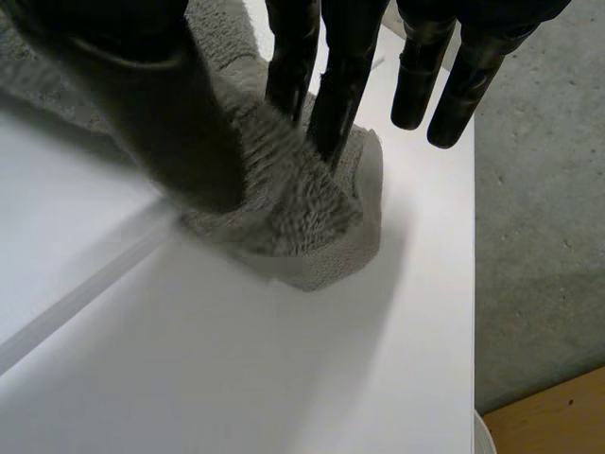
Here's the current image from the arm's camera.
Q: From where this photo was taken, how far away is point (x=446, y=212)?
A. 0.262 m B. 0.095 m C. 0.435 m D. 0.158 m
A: A
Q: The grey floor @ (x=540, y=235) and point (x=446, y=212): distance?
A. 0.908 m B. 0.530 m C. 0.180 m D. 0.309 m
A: B
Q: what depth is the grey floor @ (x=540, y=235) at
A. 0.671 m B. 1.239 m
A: A
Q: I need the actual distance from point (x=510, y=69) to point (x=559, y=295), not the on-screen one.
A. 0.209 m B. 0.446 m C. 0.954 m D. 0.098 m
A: B
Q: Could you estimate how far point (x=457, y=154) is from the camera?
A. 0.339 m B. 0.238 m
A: A
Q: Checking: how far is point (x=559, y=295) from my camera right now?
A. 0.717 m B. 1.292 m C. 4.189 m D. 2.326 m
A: A
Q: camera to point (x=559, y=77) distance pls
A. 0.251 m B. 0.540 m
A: B
